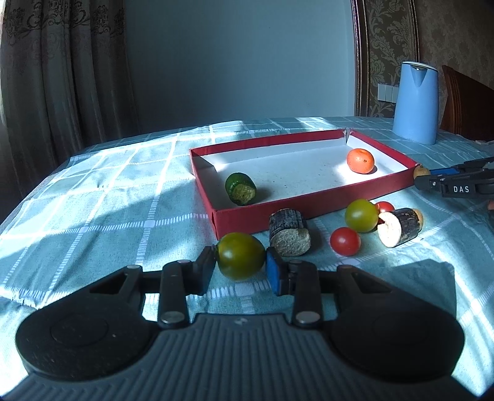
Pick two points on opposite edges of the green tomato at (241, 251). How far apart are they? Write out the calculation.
Actual span ~ 3.1 cm
Edge pixels: (240, 232), (243, 280)
Span in pixels = sqrt((243 - 240)**2 + (280 - 232)**2) = 48 px
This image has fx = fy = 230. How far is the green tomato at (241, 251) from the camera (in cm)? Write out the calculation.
Distance from the camera = focal length * actual span / span in pixels = 230 * 3.1 / 48 = 14.9 cm
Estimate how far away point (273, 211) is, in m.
0.21
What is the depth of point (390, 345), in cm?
4.1
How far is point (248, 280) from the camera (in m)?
0.17
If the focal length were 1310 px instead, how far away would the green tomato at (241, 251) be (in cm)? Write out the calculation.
Distance from the camera = focal length * actual span / span in pixels = 1310 * 3.1 / 48 = 84.6 cm
